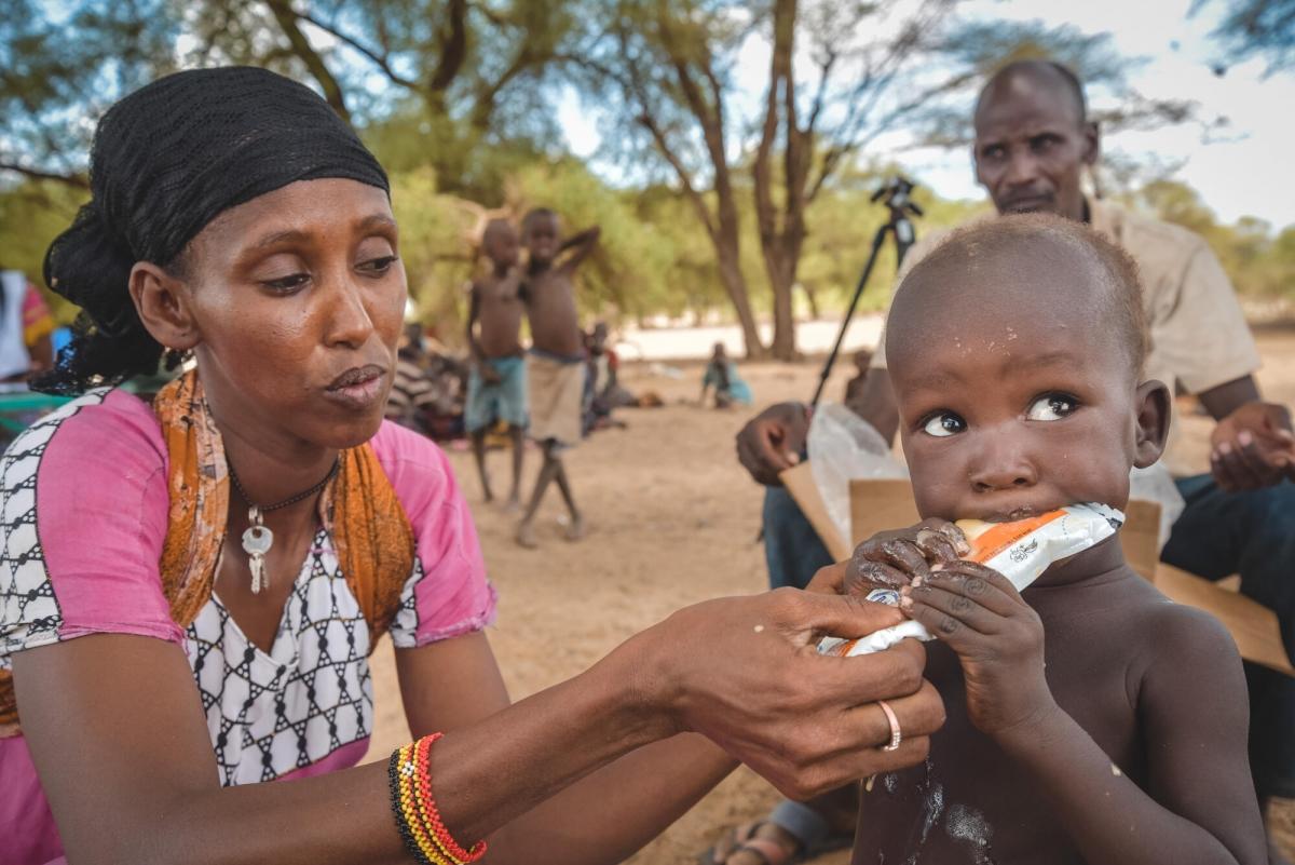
The black headscarf vs the orange patterned scarf located at (339, 512): is the first one farther from the camera?
No.

Point (801, 725) vs point (257, 280): is the first one farther from the camera?
No.

Point (990, 463) vs the beaded necklace cord: is the first one farther from the camera?
No.

